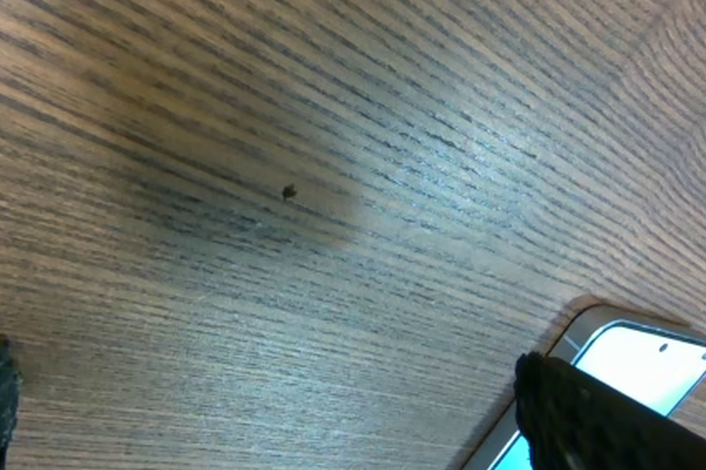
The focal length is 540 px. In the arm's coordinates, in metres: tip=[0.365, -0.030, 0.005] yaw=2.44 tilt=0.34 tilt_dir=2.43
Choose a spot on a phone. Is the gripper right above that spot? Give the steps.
Phone: at (645, 354)
Spot straight below the gripper: (243, 314)
Offset right in the image ≈ 0.123 m
Offset up in the image ≈ -0.042 m
Image right, in the arm's axes = (cos(yaw), sin(yaw)) = (cos(2.44), sin(2.44)) = (-0.764, 0.645)
Image up, in the arm's axes = (-sin(yaw), cos(yaw)) = (-0.645, -0.764)
Move = offset right * image right + offset up * image up = 0.123 * (-0.764, 0.645) + (-0.042) * (-0.645, -0.764) = (-0.067, 0.111) m
Goal = tip + move = (0.365, -0.030) + (-0.067, 0.111) = (0.298, 0.081) m
Length of the move = sqrt((-0.067)^2 + 0.111^2) = 0.130 m
Lined up (within 0.02 m)? 0.130 >= 0.02, so no
